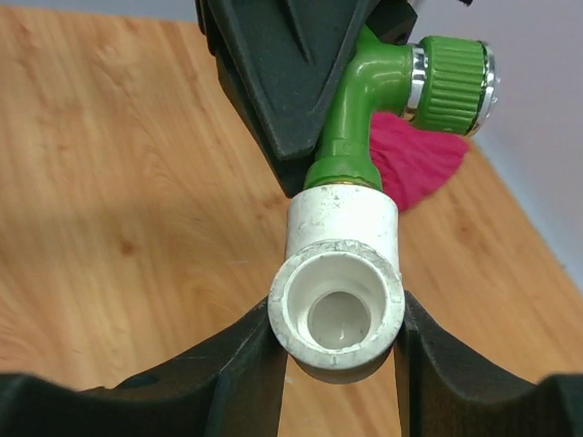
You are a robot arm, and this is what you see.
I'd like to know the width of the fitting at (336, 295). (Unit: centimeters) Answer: 3.5 cm.
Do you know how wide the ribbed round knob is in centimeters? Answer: 2.7 cm.
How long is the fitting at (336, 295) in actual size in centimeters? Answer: 5.9 cm.
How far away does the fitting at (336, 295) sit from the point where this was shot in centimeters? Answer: 12.7 cm.
